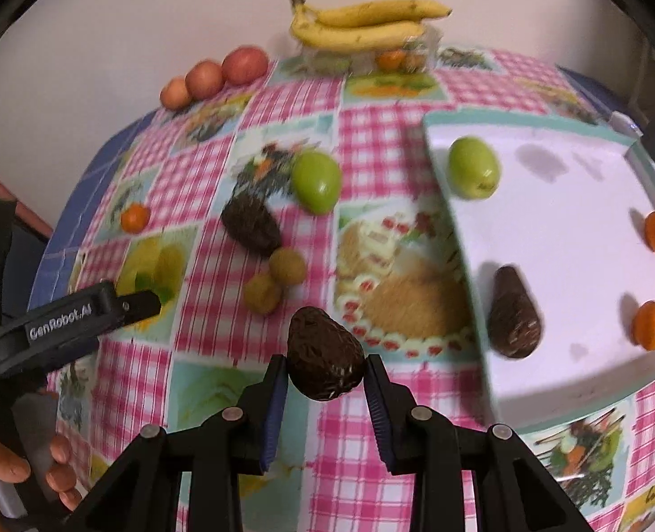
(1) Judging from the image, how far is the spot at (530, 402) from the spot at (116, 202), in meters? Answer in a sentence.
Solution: As the crow flies, the spot at (530, 402) to the spot at (116, 202) is 0.521 m.
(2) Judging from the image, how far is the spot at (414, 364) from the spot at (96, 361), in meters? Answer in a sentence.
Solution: As the crow flies, the spot at (414, 364) to the spot at (96, 361) is 0.309 m.
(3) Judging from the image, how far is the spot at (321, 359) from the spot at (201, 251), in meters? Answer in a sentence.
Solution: As the crow flies, the spot at (321, 359) to the spot at (201, 251) is 0.171 m.
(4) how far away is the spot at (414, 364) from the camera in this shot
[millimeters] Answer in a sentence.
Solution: The depth of the spot at (414, 364) is 146 mm.
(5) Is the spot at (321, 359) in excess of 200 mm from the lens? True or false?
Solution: False
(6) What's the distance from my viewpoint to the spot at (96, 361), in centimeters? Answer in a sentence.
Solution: The depth of the spot at (96, 361) is 20.5 cm.
